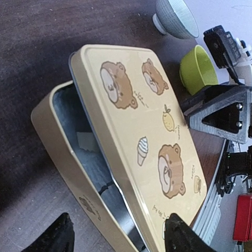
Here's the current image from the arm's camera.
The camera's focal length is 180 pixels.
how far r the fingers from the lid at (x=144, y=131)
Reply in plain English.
About 2.7 in from the lid at (x=144, y=131).
